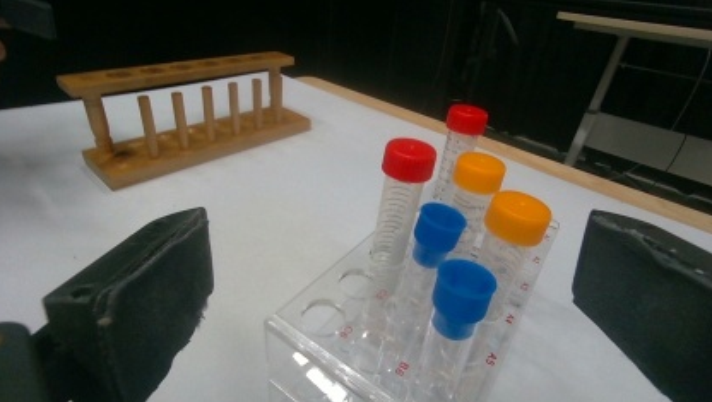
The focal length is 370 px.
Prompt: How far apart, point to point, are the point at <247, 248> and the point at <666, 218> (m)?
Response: approximately 0.445 meters

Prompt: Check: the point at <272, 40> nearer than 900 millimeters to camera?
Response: nope

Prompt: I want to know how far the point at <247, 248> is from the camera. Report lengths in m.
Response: approximately 0.280 meters

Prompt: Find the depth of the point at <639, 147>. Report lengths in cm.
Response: approximately 146.6 centimeters

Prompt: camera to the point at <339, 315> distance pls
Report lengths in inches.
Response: approximately 5.9 inches

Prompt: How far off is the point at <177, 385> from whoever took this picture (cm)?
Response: approximately 18.7 centimeters

